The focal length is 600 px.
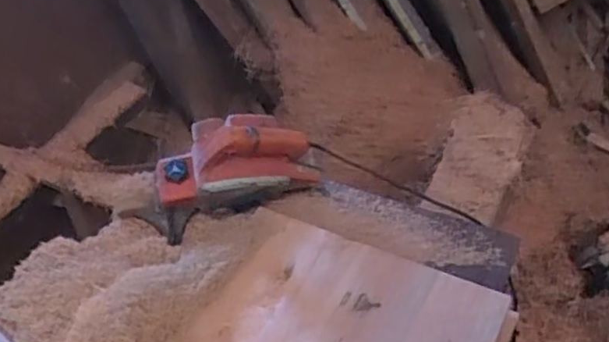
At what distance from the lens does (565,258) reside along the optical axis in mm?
1806

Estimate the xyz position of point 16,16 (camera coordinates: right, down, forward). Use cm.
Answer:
(-77.2, -41.5, 162.1)

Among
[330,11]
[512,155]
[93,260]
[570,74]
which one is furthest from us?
[570,74]

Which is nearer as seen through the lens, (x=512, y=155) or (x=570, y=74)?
(x=512, y=155)

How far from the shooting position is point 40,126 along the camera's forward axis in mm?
1691

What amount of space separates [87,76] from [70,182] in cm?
70.9

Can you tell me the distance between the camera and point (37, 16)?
5.553 feet

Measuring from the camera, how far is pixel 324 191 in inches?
42.09

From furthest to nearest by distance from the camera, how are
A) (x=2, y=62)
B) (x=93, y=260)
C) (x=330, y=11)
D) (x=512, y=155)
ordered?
1. (x=330, y=11)
2. (x=2, y=62)
3. (x=512, y=155)
4. (x=93, y=260)

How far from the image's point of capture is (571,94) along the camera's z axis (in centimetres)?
230.3

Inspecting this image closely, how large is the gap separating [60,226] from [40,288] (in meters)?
0.631

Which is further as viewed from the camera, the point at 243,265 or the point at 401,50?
the point at 401,50

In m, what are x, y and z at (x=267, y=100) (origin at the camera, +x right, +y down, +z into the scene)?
(-0.121, -0.233, 1.989)

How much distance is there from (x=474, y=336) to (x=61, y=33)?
1.473 meters

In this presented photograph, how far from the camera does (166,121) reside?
81.36 inches

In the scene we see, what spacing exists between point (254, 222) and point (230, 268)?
0.338 feet

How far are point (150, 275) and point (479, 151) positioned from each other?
66.7 cm

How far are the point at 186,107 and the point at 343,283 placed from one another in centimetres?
131.9

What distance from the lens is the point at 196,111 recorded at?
204.0 centimetres

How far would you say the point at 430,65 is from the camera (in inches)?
75.01

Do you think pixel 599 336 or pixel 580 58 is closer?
pixel 599 336

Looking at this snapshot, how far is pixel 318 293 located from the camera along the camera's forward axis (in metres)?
0.840

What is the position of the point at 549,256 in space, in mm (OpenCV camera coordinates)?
(735, 256, 1797)
